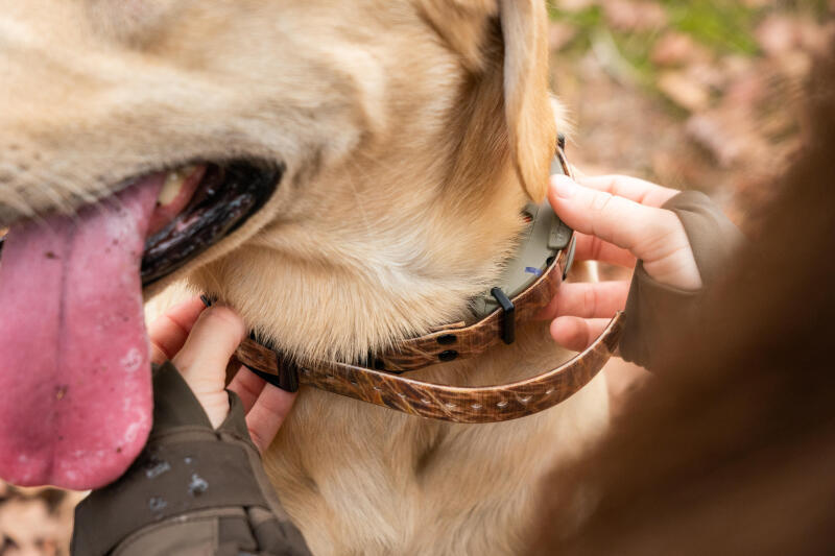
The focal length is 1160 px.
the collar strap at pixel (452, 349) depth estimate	66.6 cm
